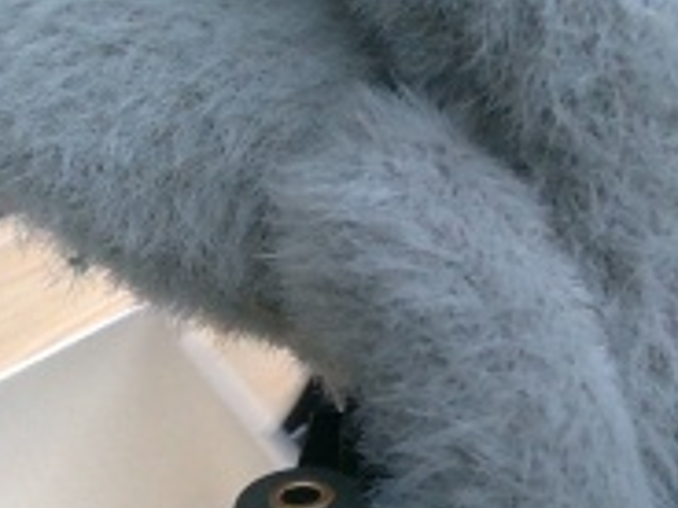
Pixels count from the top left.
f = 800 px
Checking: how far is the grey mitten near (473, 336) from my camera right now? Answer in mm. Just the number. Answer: 70
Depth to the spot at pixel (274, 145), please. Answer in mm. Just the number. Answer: 84
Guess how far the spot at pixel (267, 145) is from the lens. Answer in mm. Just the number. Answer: 84
